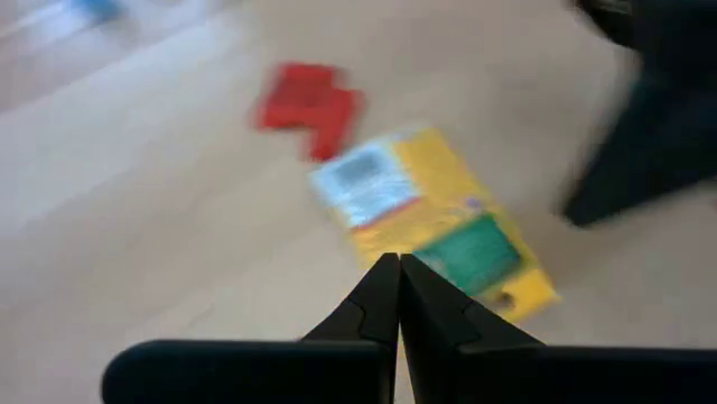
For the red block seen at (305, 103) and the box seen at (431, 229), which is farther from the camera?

The red block.

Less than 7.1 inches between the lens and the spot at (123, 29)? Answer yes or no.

no

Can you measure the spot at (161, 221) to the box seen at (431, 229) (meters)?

About 0.150 meters, straight-line.

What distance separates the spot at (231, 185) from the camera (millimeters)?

The spot at (231, 185) sits about 210 millimeters away.

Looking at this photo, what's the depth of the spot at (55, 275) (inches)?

Roughly 7.8 inches from the viewpoint.

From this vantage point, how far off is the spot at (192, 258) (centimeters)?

Around 19.4 centimeters.

